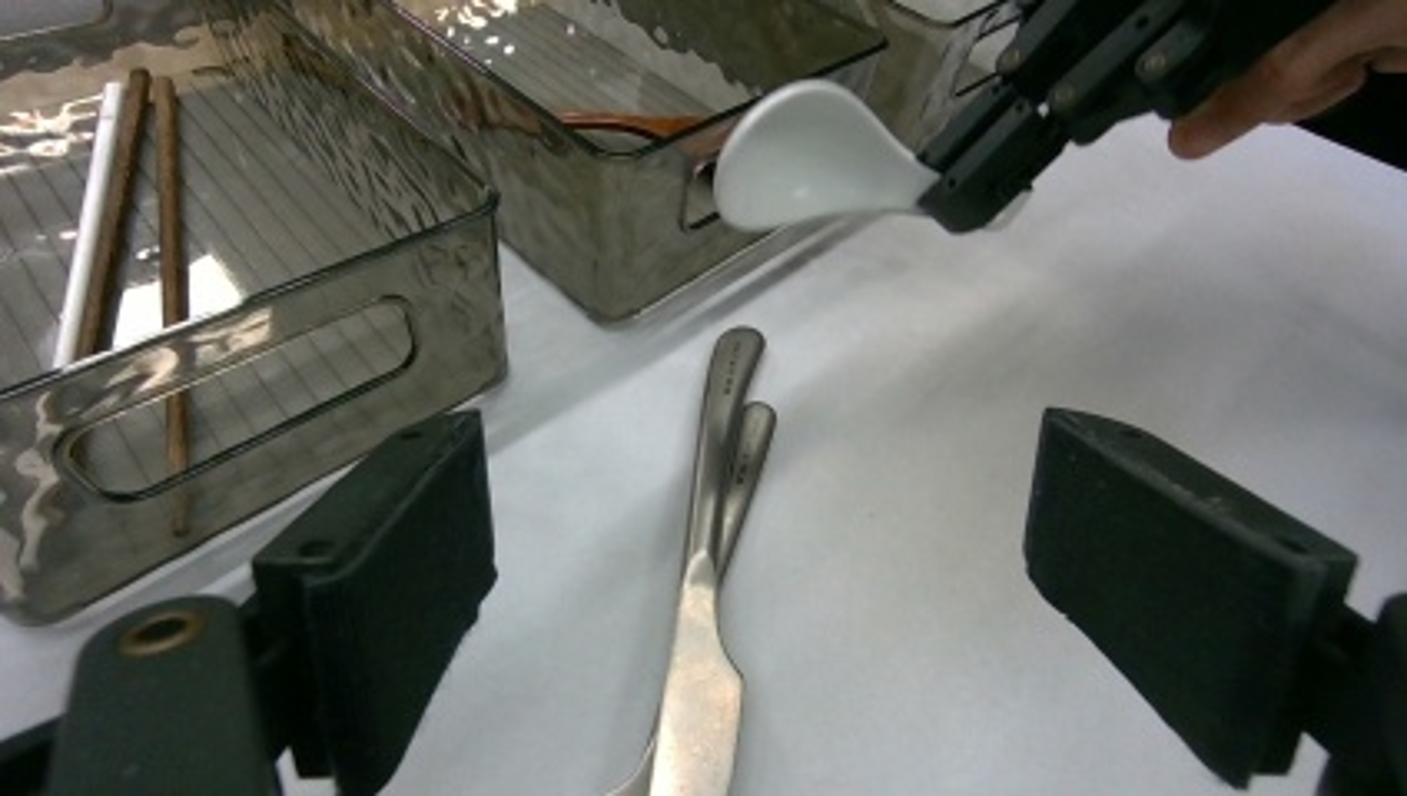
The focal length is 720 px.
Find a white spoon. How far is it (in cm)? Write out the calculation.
Location: (814, 160)
Opposite edges: (812, 79), (829, 214)
Apparent size = sqrt((829 - 812)**2 + (214 - 79)**2) = 136 px
Actual size ~ 3.8 cm
Distance = focal length * actual size / apparent size = 720 * 3.8 / 136 = 20.1 cm
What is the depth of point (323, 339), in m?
0.256
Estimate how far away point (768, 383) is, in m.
0.273
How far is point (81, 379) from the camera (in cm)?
15.0
